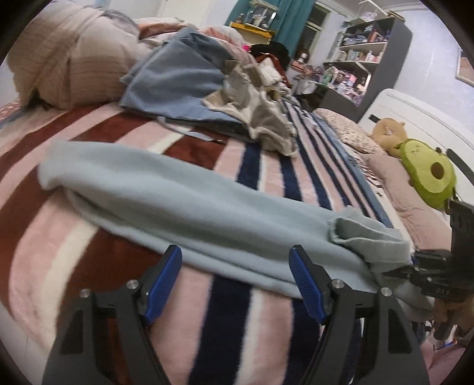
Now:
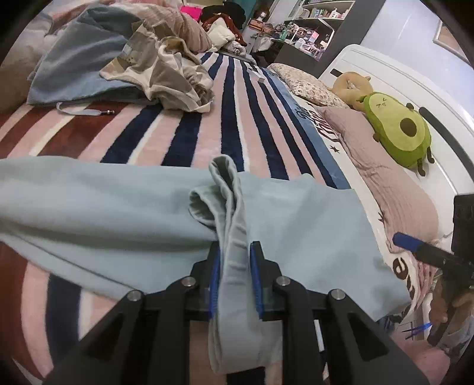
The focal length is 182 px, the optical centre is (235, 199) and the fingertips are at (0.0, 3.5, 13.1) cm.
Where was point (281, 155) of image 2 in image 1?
[349, 199]
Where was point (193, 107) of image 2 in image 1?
[289, 152]
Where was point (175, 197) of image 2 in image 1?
[309, 222]
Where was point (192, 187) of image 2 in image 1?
[323, 218]
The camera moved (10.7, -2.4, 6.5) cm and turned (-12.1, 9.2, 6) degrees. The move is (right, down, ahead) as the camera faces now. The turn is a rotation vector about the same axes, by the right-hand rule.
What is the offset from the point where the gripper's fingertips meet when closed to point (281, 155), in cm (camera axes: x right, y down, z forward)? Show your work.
In image 1: (349, 199)
Lens distortion: too large to triangulate
Depth by eye ≈ 30.2 cm
Right of the camera ≈ 8.0 cm
Down from the camera ≈ -7.5 cm
Offset = (right, down, depth) − fingertips = (8.0, -7.5, 30.2) − (0.0, 3.5, 13.1) = (8.0, -11.0, 17.1) cm
Between the fingers? no
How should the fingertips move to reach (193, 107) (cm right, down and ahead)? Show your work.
In image 1: (289, 152)
Lens distortion: too large to triangulate
Depth by eye ≈ 26.6 cm
Right of the camera ≈ -6.9 cm
Down from the camera ≈ -15.2 cm
Offset = (right, down, depth) − fingertips = (-6.9, -15.2, 26.6) − (0.0, 3.5, 13.1) = (-6.9, -18.7, 13.5) cm
Between the fingers? no
